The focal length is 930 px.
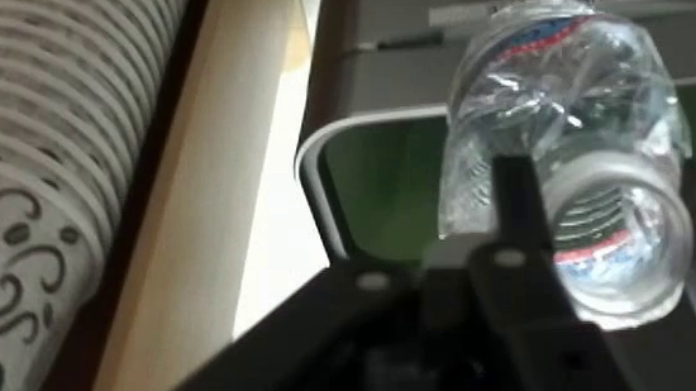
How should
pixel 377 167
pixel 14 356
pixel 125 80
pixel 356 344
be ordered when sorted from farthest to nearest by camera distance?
1. pixel 377 167
2. pixel 125 80
3. pixel 14 356
4. pixel 356 344

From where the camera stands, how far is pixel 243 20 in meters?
0.432

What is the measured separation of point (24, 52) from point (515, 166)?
7.97 inches

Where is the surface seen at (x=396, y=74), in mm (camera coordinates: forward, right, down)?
(395, 21, -52)

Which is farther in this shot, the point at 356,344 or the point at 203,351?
the point at 203,351

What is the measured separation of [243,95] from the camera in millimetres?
424

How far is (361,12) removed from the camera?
0.431 metres

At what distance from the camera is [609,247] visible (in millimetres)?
178

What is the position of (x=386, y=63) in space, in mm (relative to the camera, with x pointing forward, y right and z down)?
(400, 17, -57)

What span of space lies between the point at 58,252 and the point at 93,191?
0.026 metres

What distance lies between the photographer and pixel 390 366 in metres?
0.118

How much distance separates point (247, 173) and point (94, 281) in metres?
0.130

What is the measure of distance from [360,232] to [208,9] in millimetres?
129

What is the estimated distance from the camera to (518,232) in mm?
136

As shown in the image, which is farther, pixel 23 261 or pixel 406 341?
pixel 23 261

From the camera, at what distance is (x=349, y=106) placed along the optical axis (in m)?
0.389

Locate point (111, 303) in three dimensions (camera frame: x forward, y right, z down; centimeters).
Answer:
(31.3, -7.5, 3.4)

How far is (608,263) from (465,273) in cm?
6.3

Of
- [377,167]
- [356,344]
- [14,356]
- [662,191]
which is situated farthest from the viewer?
[377,167]

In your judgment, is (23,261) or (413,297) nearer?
(413,297)

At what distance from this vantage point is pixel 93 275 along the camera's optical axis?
0.997ft

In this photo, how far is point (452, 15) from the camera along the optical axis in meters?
0.412

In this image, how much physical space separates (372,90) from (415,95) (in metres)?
0.020
